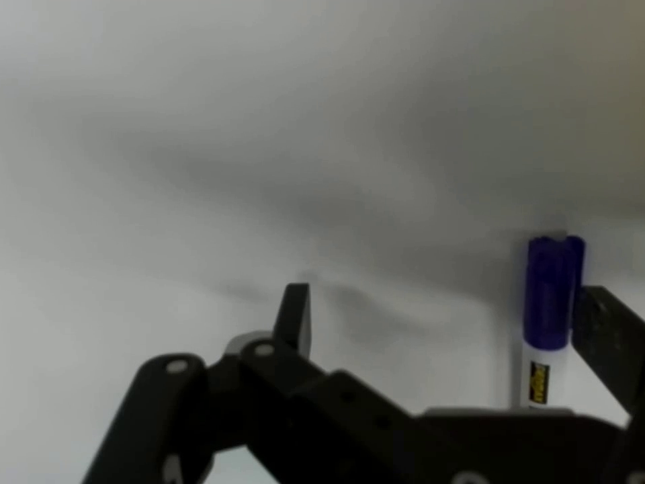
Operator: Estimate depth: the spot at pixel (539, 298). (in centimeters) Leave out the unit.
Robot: 16.1
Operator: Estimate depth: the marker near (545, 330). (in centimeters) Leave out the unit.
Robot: 16.3
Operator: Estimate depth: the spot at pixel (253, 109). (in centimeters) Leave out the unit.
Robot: 15.0
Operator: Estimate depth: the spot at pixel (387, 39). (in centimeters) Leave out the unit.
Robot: 13.7
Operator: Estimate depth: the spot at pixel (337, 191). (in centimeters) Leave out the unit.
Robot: 16.1
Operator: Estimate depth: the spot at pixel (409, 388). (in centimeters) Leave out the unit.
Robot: 20.0
